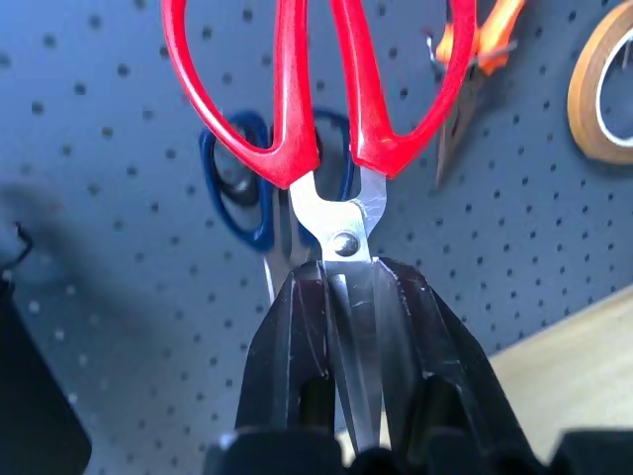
The spot at pixel <127, 412> lies at roughly 29.3 cm from the camera.
The spot at pixel <299, 209> lies at roughly 10.5 cm from the camera.
The spot at pixel <601, 116> lies at roughly 27.5 cm from the camera.
The spot at pixel <598, 407> lies at roughly 28.4 cm from the camera.
The spot at pixel <223, 40> lies at roughly 20.9 cm from the camera.
The spot at pixel <422, 72> lies at roughly 23.9 cm from the camera.
